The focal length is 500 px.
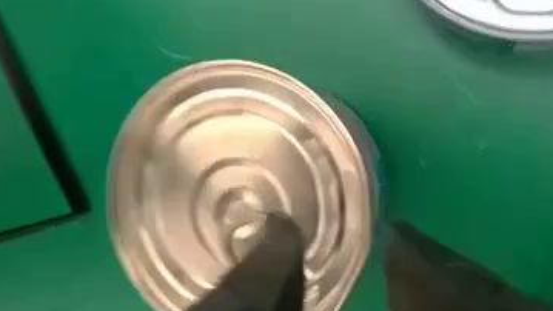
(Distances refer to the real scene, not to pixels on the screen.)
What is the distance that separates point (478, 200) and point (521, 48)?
0.051m

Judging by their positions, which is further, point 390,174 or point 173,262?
point 390,174

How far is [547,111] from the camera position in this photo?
15.3 cm

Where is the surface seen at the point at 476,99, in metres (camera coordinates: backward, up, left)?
(-0.161, 0.018, -0.065)

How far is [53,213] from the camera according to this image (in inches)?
9.30

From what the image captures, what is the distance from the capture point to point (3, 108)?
0.243 m

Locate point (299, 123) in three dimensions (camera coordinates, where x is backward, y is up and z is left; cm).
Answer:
(-12.2, 0.8, -0.6)

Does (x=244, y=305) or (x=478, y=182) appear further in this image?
(x=478, y=182)

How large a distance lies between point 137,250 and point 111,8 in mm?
122

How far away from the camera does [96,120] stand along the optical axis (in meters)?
0.223

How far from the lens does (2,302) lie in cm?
25.4

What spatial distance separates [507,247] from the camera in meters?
0.161

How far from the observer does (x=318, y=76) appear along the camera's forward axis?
182 mm

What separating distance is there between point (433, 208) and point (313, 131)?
69mm

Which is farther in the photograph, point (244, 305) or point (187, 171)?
point (187, 171)

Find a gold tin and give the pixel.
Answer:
(241, 194)

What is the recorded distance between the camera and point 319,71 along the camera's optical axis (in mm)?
182

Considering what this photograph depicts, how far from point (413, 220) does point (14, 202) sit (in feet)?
0.615
